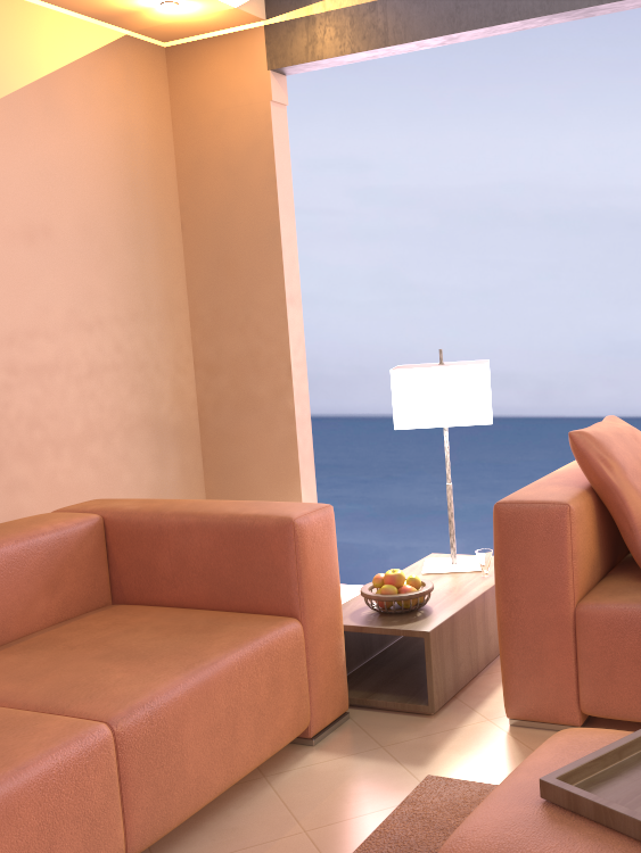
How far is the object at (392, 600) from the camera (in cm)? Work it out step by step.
Edges: (360, 595), (432, 592)
Real size ≈ 23.0 cm
Apparent size = √((432 − 360)² + (595 − 592)²) = 72 px
Focal length ≈ 1010 px
Depth = focal length × real size ÷ apparent size = 1010 × 23.0 ÷ 72 = 322.6 cm
